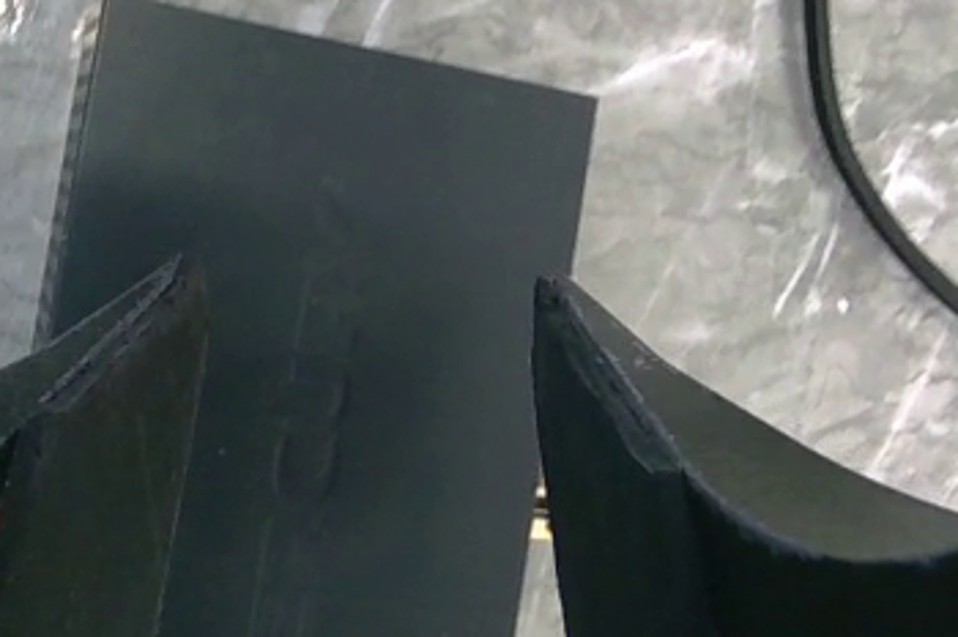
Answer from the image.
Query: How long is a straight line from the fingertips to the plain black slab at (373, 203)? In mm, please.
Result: 52 mm
